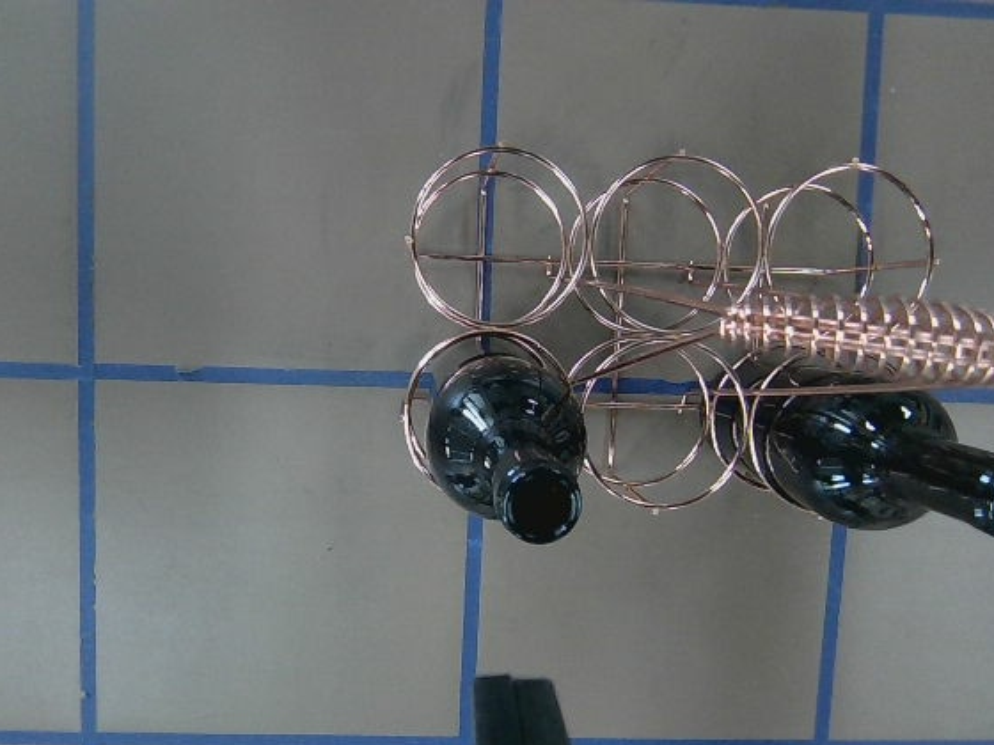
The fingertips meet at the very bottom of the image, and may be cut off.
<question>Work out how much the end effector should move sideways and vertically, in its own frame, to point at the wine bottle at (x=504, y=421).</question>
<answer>Right: 1.0 centimeters, up: 3.9 centimeters.</answer>
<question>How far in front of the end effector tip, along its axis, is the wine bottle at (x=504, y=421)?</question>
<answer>About 18.9 centimeters.</answer>
